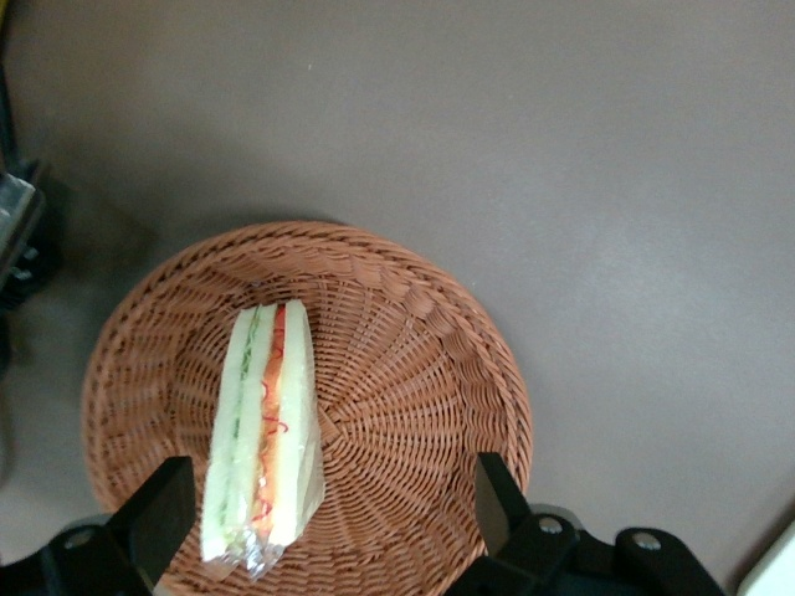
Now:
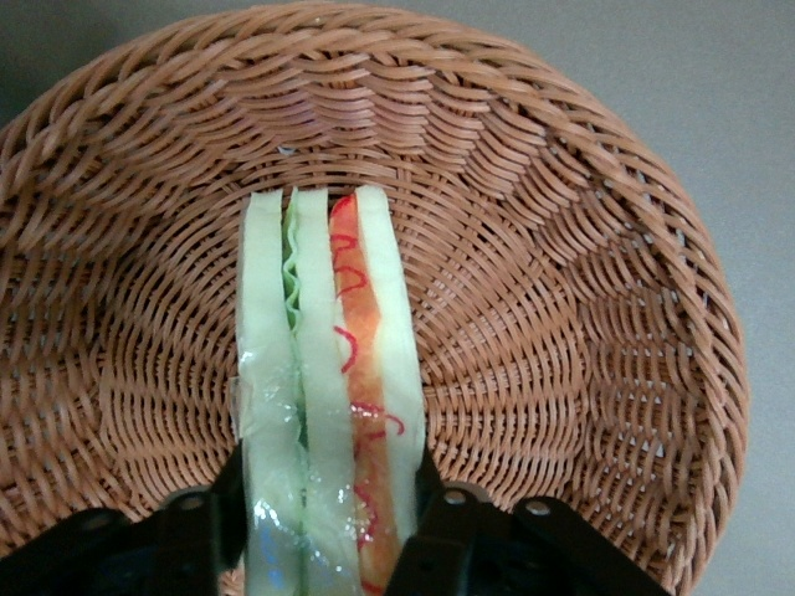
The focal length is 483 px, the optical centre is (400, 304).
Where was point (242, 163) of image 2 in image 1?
[233, 294]
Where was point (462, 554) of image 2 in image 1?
on the gripper
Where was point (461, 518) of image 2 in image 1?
on the gripper
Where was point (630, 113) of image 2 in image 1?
[450, 223]
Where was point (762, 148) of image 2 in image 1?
[533, 229]
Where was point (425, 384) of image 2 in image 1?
[361, 401]
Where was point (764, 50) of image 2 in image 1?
[518, 176]
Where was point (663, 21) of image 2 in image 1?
[456, 171]
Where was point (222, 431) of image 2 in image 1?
hidden
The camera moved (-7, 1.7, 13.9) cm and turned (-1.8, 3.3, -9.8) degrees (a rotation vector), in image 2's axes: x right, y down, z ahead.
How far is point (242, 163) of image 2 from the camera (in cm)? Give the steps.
Same point in image 1: (233, 294)
Lens distortion: small
Corrected for the turn = (233, 294) rotated by (1.8, -3.3, 9.8) degrees = (207, 247)
Disparity in y = 247 - 163 = 84 px
Pixels from centre = 247 - 304 = -57 px
Depth = (focal length * move down - pixels from centre * move ahead) / disparity = (483 * 1.7 - (-57) * 13.9) / 84 = (821.1 - (-792.3)) / 84 = 1613.4 / 84 = 19.2 cm
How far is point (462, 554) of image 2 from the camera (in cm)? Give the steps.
Same point in image 1: it moves with the camera, so can't triangulate
Estimated depth: about 9.1 cm
